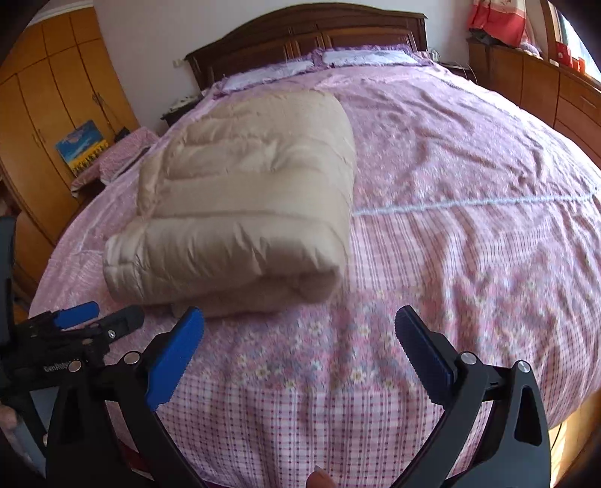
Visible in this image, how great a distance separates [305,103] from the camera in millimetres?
236

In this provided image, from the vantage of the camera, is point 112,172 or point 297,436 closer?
point 297,436

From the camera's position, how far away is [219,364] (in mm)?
149

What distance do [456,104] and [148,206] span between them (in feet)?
2.399

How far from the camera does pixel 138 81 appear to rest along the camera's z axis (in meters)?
1.475

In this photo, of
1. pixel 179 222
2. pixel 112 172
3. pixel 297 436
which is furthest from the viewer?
pixel 112 172

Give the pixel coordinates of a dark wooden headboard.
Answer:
(308, 33)

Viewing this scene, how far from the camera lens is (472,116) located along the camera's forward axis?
36.4 cm

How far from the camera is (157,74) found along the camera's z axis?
4.795ft

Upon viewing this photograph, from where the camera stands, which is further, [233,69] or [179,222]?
[233,69]

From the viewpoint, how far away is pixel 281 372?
138 millimetres

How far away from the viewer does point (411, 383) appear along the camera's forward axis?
11.6 cm

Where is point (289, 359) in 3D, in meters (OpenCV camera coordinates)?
(-0.006, 0.076, 0.143)

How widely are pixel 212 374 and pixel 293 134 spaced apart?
0.201 meters

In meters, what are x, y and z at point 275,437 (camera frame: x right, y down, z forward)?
(-0.015, 0.122, 0.111)

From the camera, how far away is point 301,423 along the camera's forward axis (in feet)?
0.379

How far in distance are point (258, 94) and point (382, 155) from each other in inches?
36.37

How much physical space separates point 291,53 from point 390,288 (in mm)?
1961
